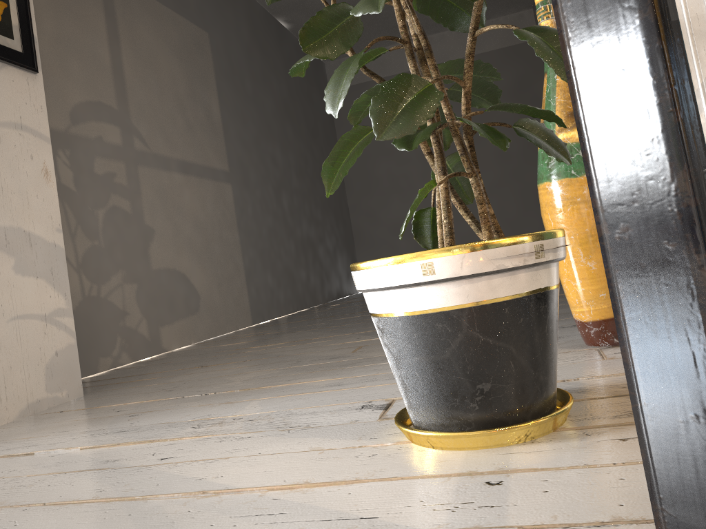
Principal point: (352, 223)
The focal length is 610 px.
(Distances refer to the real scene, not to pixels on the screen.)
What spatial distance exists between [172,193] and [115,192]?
22.3 inches

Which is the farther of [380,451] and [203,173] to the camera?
[203,173]

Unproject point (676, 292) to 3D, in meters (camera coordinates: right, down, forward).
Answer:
(0.23, 0.05, 0.43)

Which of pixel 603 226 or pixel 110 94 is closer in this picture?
pixel 603 226

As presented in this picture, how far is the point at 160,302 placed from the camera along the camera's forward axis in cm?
347

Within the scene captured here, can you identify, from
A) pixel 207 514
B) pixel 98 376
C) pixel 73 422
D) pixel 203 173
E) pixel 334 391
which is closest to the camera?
pixel 207 514

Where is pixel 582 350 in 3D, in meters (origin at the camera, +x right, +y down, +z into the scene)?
(0.56, 0.31, 1.50)

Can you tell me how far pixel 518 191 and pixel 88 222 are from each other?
17.5 ft

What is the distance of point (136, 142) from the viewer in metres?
3.53

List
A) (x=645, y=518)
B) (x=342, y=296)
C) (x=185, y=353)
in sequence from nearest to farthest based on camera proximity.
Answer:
1. (x=645, y=518)
2. (x=185, y=353)
3. (x=342, y=296)

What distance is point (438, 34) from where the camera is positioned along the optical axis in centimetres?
753

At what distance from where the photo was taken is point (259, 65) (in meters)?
5.65

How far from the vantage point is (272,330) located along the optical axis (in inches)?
149

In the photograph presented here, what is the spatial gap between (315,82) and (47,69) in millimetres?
4625

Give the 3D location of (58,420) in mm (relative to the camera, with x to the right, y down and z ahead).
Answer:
(-842, 567, 1747)

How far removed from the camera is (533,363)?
0.90 metres

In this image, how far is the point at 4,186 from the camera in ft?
6.54

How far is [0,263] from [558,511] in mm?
1851

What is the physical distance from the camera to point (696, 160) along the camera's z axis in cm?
42

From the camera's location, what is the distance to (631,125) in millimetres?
447

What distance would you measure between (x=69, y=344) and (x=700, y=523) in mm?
2123

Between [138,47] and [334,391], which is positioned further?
[138,47]

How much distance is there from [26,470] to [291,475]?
0.66m
